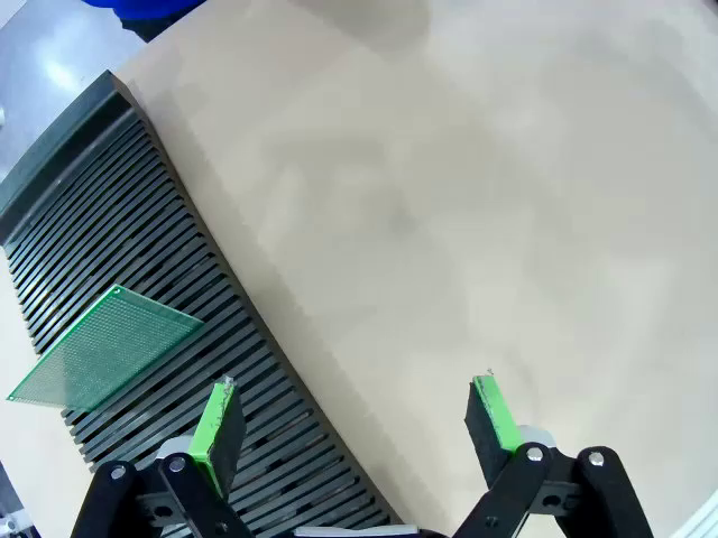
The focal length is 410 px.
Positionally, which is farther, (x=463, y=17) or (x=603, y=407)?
(x=463, y=17)

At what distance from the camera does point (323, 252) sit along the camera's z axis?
0.26 meters

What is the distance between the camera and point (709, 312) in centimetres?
22.1

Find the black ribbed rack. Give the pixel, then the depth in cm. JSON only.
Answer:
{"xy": [136, 225], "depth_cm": 24.9}

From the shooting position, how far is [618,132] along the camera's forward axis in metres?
0.24

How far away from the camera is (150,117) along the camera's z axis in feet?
0.94

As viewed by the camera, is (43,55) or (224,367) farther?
(43,55)

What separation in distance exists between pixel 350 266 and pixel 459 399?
0.351ft

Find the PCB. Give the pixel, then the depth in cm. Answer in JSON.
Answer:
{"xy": [107, 346], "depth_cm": 19.4}

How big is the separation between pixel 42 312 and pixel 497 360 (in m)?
0.34

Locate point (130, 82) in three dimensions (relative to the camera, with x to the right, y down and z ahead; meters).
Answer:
(-0.203, -0.172, 0.294)

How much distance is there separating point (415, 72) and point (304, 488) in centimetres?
28.6

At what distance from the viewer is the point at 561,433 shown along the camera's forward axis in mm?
225

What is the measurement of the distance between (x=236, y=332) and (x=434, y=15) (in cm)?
27.7

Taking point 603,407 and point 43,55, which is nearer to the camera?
point 603,407

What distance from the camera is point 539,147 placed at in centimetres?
25.0

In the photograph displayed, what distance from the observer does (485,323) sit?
0.788ft

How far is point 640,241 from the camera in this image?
0.23 meters

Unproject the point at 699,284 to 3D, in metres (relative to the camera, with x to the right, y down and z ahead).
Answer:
(0.253, 0.007, 0.225)
